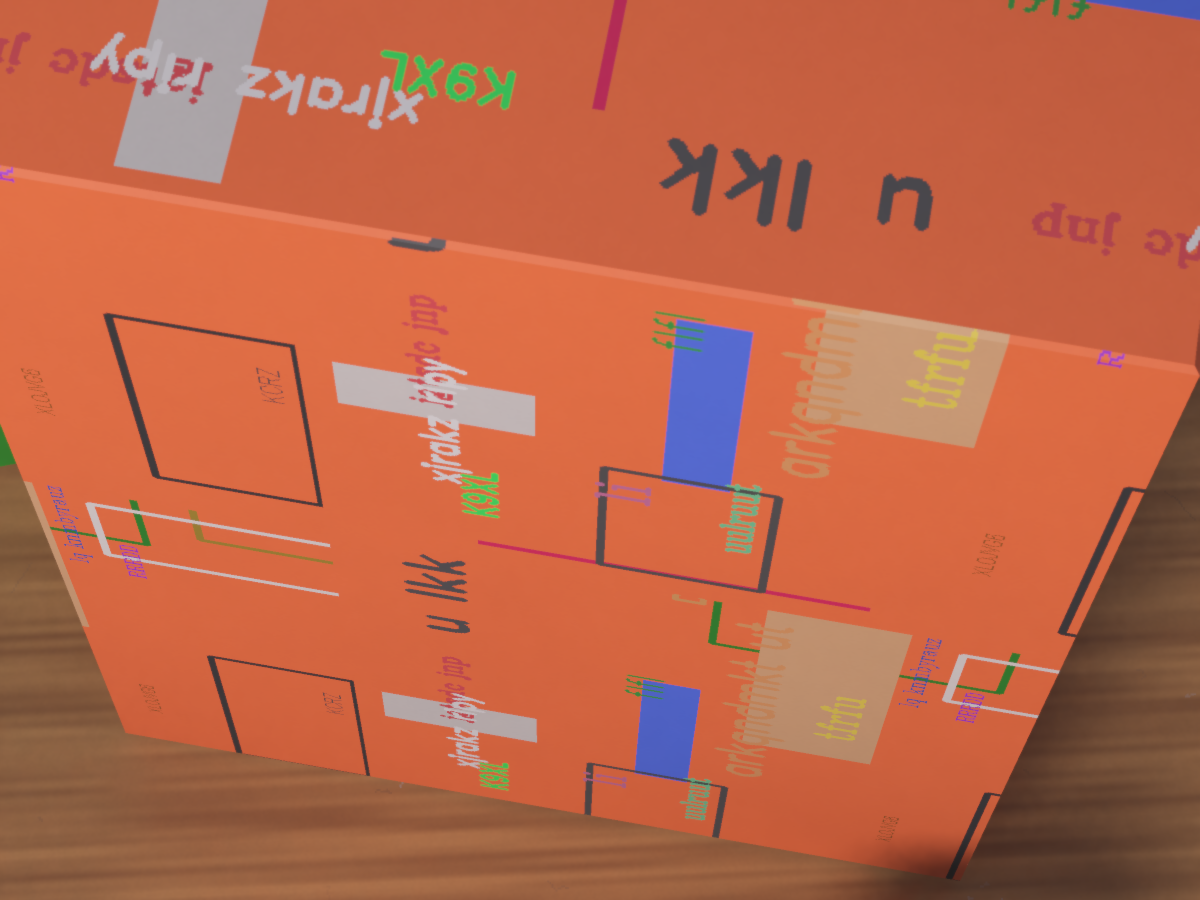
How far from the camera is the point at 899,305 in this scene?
0.35 metres

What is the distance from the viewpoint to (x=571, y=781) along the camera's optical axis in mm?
542

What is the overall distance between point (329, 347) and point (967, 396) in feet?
0.27

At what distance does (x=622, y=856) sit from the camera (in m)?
0.56

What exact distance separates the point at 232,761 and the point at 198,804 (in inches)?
0.40

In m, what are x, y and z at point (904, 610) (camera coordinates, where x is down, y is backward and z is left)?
(0.023, -0.438, -0.044)

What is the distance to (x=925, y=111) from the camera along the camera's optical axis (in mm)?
366

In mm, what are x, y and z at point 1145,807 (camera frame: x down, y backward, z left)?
(66, -563, -101)

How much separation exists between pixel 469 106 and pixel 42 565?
24.0cm

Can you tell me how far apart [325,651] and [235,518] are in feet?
0.18

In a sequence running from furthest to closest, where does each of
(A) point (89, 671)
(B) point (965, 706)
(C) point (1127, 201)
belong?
(A) point (89, 671), (B) point (965, 706), (C) point (1127, 201)

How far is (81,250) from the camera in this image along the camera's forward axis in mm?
376

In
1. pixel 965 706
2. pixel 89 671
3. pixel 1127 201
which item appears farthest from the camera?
pixel 89 671

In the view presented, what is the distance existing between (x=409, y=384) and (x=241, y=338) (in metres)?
0.02

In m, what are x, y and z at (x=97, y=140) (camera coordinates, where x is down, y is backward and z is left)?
(-0.037, -0.362, 0.060)

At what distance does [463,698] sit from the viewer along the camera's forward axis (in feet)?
1.67

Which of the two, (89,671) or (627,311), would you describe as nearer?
(627,311)

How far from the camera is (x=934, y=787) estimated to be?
50.9cm

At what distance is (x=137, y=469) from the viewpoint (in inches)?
17.35

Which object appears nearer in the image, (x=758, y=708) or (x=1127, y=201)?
(x=1127, y=201)

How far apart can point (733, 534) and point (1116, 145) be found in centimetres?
8.7

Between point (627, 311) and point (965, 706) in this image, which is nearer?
point (627, 311)

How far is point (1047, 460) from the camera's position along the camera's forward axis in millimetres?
382
